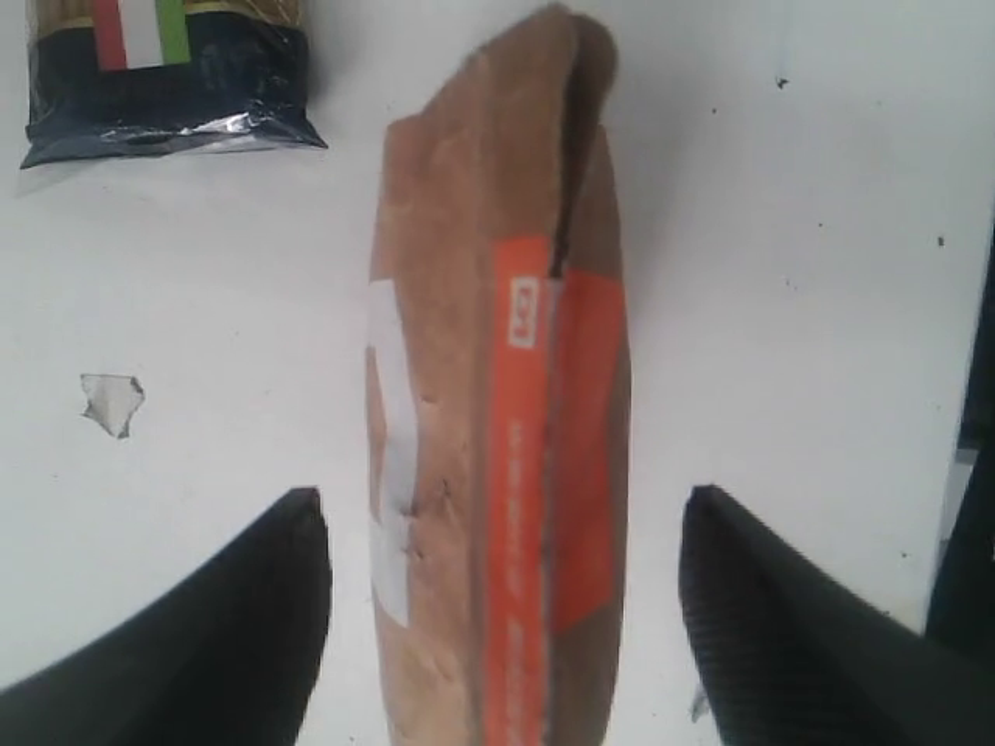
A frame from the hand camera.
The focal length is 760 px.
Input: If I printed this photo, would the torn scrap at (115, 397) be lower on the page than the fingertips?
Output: No.
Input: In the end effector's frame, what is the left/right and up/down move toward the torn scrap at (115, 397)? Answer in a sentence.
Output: You'd move 13.3 cm to the left and 4.1 cm down.
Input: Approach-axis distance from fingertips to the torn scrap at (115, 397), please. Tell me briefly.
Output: Roughly 14.2 cm ahead of the tips.
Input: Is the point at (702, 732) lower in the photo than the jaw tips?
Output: Yes.
